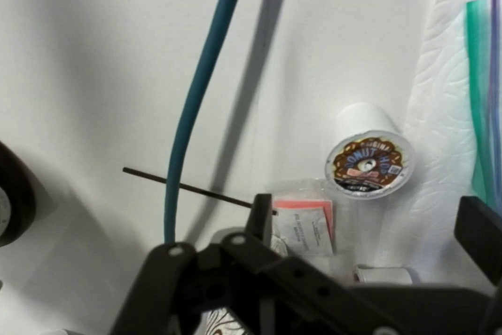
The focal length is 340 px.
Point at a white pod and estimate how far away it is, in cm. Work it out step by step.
Position in the image: (368, 171)
Endpoints: (362, 199), (382, 110)
Size in the image = √((382 − 362)² + (199 − 110)²) = 91 px
True size ≈ 5.6 cm
Distance from the camera = focal length × true size ÷ size in the image = 340 × 5.6 ÷ 91 = 20.9 cm
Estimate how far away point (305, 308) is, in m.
0.080
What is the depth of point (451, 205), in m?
0.268
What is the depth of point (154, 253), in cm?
10.6
